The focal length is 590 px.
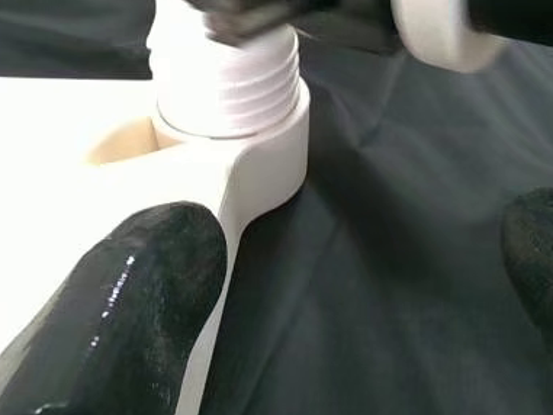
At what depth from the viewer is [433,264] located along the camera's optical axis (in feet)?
0.653

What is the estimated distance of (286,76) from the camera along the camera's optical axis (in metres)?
0.172

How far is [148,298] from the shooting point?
7.3 cm

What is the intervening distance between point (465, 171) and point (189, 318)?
17.0 centimetres

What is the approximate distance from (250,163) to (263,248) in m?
0.034

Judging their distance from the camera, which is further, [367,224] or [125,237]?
[367,224]

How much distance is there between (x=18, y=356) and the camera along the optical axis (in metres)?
0.064

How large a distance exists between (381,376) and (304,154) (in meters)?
0.079

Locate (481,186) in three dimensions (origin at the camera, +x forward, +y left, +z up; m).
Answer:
(0.223, -0.079, 0.008)

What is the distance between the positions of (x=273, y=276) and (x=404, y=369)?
5.1 centimetres

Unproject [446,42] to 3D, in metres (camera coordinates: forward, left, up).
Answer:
(0.100, -0.029, 0.028)

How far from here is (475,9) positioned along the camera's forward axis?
0.093 meters

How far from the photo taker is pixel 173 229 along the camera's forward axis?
0.088 metres

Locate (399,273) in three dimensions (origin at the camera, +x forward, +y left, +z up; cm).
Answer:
(19.7, -4.2, -2.2)

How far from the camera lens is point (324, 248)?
0.669 ft

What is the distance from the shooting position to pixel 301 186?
220 millimetres

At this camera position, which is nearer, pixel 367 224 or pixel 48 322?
pixel 48 322

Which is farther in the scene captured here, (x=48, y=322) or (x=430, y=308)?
(x=430, y=308)

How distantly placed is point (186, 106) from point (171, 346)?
10.4 cm

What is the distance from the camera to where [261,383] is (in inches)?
6.82

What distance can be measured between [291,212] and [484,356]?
0.081 meters
